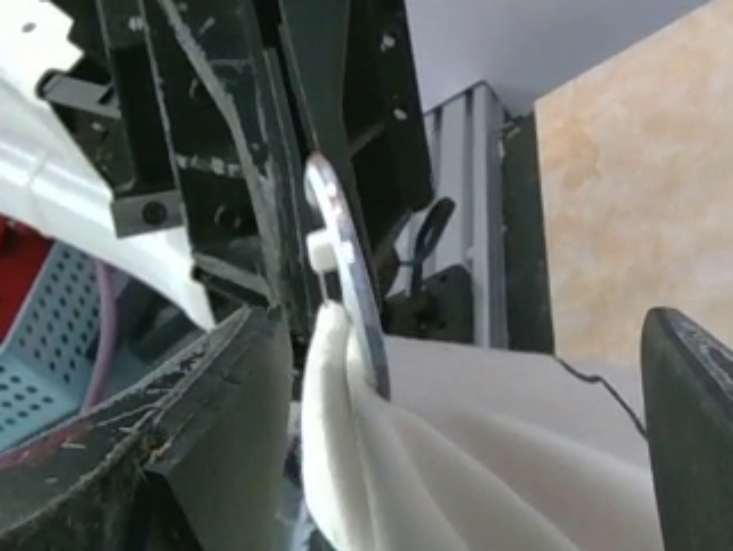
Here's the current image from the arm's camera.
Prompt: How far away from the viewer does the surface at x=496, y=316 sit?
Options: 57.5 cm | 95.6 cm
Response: 57.5 cm

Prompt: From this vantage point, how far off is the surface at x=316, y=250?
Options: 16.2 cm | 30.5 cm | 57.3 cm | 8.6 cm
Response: 16.2 cm

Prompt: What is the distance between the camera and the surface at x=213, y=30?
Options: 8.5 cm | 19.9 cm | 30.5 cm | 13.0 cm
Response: 19.9 cm

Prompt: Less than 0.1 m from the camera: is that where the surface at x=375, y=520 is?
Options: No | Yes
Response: No

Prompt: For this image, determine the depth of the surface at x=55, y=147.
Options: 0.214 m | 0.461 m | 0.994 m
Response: 0.461 m

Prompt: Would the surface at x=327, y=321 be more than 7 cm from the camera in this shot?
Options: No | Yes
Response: Yes

